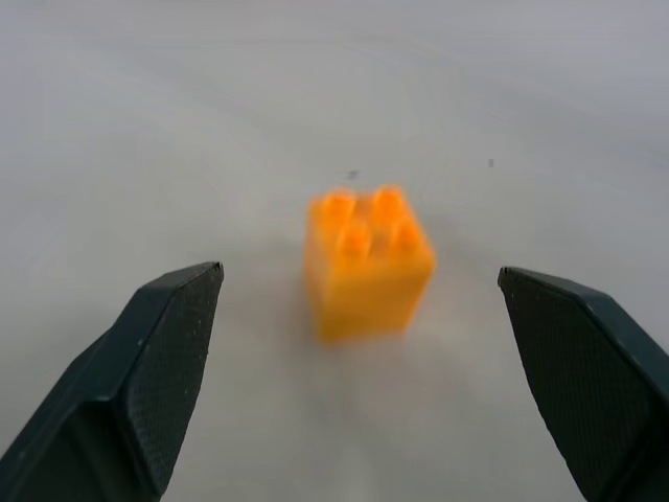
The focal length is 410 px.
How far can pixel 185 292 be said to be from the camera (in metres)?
0.077

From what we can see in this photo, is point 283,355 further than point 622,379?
Yes

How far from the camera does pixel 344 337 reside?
0.133m

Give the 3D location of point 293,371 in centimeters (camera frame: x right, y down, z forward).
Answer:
(-1.2, 3.5, 12.1)

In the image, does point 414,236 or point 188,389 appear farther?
point 414,236

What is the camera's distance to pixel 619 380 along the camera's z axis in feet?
0.206

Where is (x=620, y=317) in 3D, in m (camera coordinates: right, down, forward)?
(0.048, 0.011, 0.069)

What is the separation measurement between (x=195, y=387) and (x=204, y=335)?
1.1 cm

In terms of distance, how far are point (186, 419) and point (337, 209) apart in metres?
0.075

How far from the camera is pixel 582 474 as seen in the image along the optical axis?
69mm

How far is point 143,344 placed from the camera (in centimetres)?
6.2

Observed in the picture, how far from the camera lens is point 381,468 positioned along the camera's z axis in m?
0.101

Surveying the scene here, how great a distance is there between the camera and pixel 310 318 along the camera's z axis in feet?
0.443

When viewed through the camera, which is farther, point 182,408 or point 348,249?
point 348,249

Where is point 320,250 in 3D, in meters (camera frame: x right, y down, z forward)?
(-0.004, -0.001, 0.125)

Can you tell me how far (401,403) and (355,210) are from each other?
2.31 inches

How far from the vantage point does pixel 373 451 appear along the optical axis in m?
0.106

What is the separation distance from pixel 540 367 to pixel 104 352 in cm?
7.9

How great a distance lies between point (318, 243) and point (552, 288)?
0.068 m

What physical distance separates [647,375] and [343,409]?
0.074 metres

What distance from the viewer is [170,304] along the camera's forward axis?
0.071 metres
